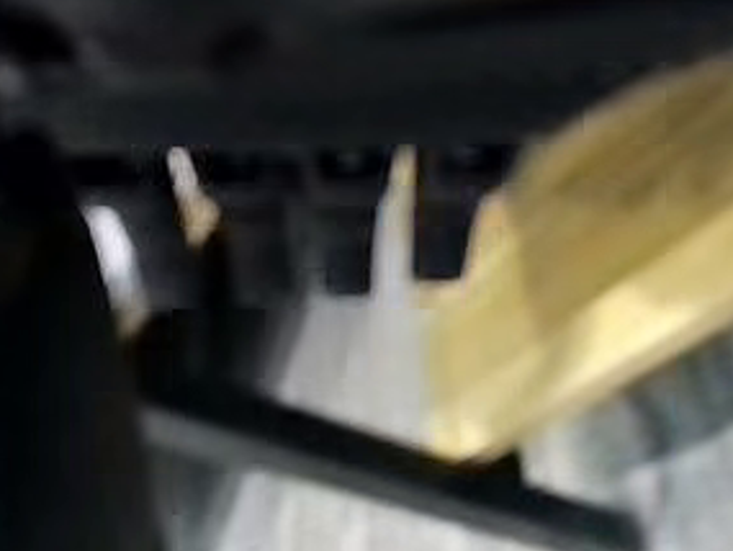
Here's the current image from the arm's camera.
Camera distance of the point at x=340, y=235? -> Approximately 5.6 inches.
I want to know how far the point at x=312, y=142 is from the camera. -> Its depth is about 3.1 inches.
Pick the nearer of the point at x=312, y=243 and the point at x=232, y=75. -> The point at x=232, y=75 is nearer.
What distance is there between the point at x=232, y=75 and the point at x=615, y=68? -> Best guess: 1.3 inches.
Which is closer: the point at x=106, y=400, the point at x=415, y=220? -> The point at x=106, y=400 is closest.
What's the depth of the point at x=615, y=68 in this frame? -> Close to 2.7 inches.
